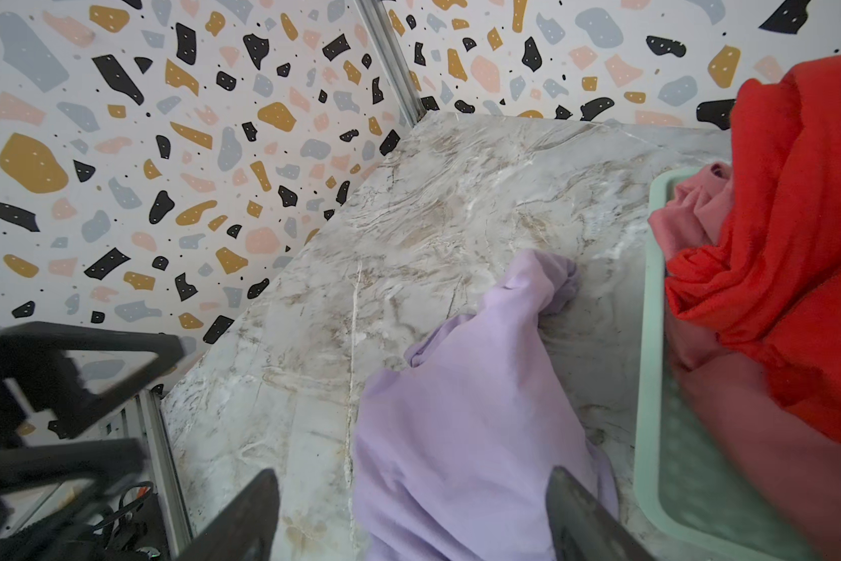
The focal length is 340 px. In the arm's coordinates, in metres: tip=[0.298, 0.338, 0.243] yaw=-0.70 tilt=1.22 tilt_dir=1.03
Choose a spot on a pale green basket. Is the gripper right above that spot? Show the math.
Pale green basket: at (700, 501)
Going straight down, the gripper lands at: (529, 556)
Gap right in the image ≈ 0.116 m
Gap up in the image ≈ 0.025 m
Image right, in the arm's axes = (cos(yaw), sin(yaw)) = (cos(-0.70), sin(-0.70)) = (0.765, -0.644)
Image up, in the arm's axes = (-sin(yaw), cos(yaw)) = (0.644, 0.765)
Move = gap right × image right + gap up × image up = 0.116 × (0.765, -0.644) + 0.025 × (0.644, 0.765) = (0.105, -0.056) m
Target = tip + move = (0.298, 0.338) + (0.105, -0.056) = (0.403, 0.282) m
Distance to move = √(0.105² + (-0.056)²) = 0.119 m
Lined up (within 0.02 m)? 0.119 ≥ 0.02, so no
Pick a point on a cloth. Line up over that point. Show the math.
Cloth: at (438, 495)
Going straight down, the gripper lands at: (529, 556)
Gap right in the image ≈ -0.062 m
Gap up in the image ≈ 0.039 m
Image right, in the arm's axes = (cos(yaw), sin(yaw)) = (cos(-0.70), sin(-0.70)) = (0.765, -0.644)
Image up, in the arm's axes = (-sin(yaw), cos(yaw)) = (0.644, 0.765)
Move = gap right × image right + gap up × image up = -0.062 × (0.765, -0.644) + 0.039 × (0.644, 0.765) = (-0.022, 0.070) m
Target = tip + move = (0.298, 0.338) + (-0.022, 0.070) = (0.276, 0.408) m
Distance to move = √((-0.022)² + 0.070²) = 0.073 m
Lined up already (within 0.02 m)? 0.073 ≥ 0.02, so no
